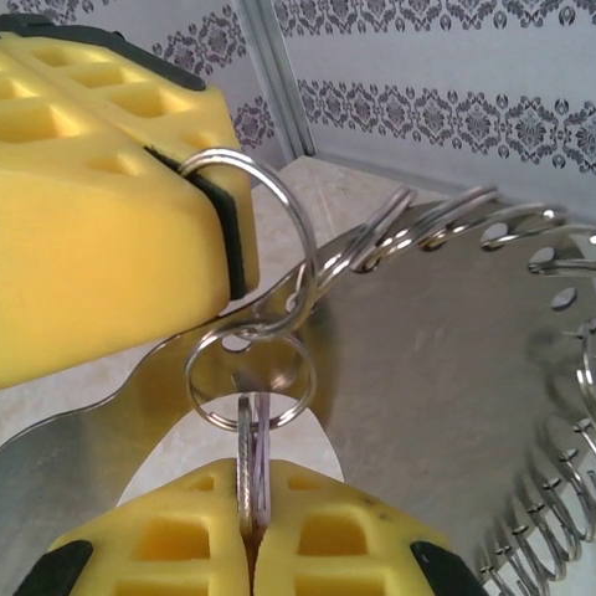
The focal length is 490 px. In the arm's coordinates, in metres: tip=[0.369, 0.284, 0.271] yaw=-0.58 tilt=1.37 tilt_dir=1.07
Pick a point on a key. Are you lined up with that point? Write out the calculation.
Key: pixel (260, 469)
Going straight down, the gripper lands at: (254, 487)
Gap right in the image ≈ 0.007 m
Gap up in the image ≈ -0.009 m, ignoring height (the point only appears above the landing spot because of the viewpoint)
Image right, in the arm's axes = (cos(yaw), sin(yaw)) = (cos(-0.58), sin(-0.58)) = (0.836, -0.548)
Image up, in the arm's axes = (-sin(yaw), cos(yaw)) = (0.548, 0.836)
Move = gap right · image right + gap up · image up = 0.007 · (0.836, -0.548) + (-0.009) · (0.548, 0.836) = (0.001, -0.011) m
New position = tip + move = (0.369, 0.284) + (0.001, -0.011) = (0.370, 0.273) m
Distance to move = √(0.001² + (-0.011)²) = 0.011 m
Lined up (within 0.02 m)? 0.011 < 0.02, so yes
